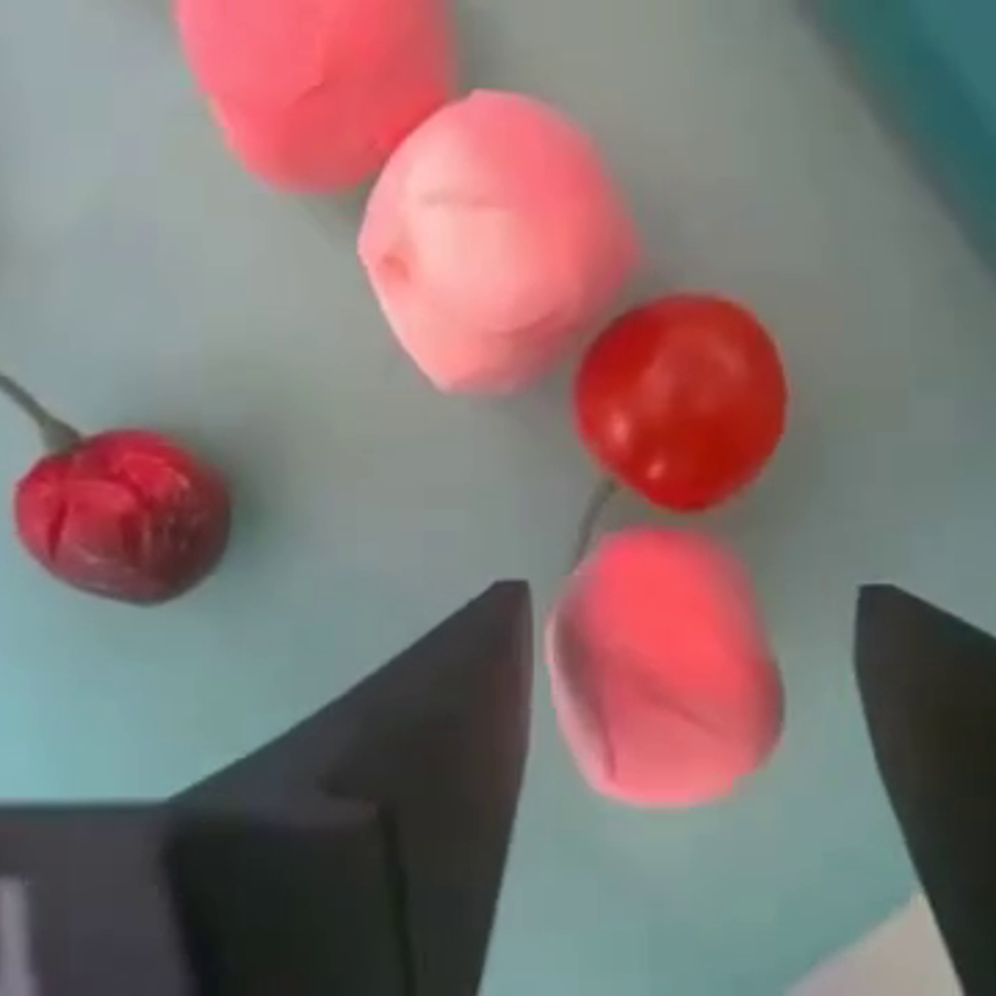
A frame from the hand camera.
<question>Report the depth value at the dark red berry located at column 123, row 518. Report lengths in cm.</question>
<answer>Roughly 11 centimetres</answer>
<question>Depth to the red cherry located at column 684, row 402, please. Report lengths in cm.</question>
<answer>Roughly 10 centimetres</answer>
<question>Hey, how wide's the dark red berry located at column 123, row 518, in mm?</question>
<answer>Roughly 26 millimetres</answer>
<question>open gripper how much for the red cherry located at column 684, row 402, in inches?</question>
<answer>Roughly 1 inch</answer>
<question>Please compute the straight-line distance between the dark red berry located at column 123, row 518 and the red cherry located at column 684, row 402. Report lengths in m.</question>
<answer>Roughly 0.07 metres</answer>
